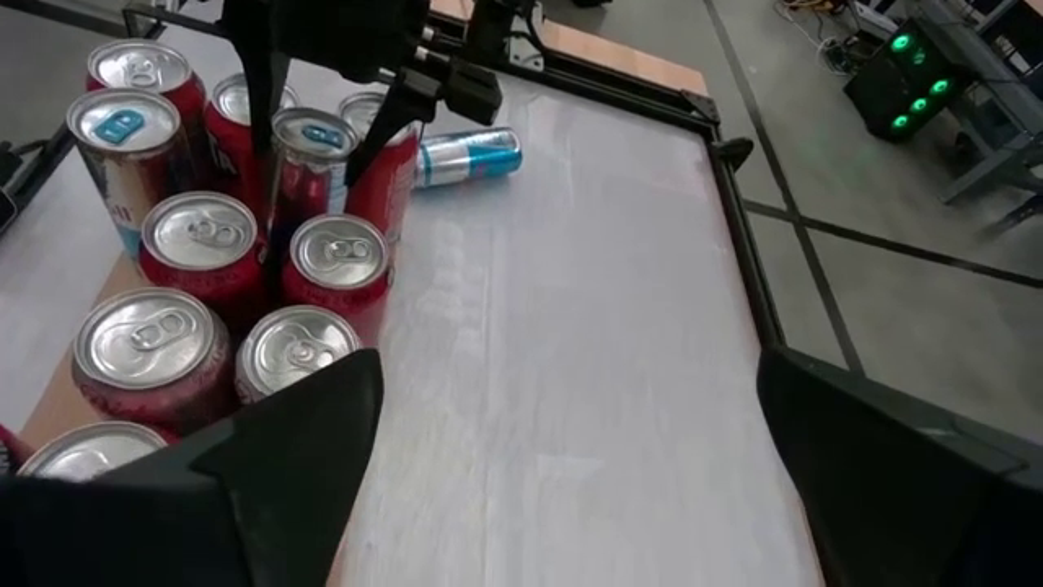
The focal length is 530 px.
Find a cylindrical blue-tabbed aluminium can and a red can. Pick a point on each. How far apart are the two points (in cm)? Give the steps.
Cylindrical blue-tabbed aluminium can: at (462, 155), depth ~ 56.0 cm
Red can: at (204, 250), depth ~ 27.8 cm
Difference in the image plane ~ 16.2 cm
Depth difference = 56.0 - 27.8 = 28.2 cm
Total distance = sqrt(difference in the image plane**2 + depth difference**2) = sqrt(16.2**2 + 28.2**2) = 32.5 cm
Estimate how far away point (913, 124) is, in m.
3.272
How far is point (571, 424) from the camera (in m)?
0.479
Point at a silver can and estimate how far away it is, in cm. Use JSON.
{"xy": [302, 336], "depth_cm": 26.7}
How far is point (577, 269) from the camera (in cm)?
58.8
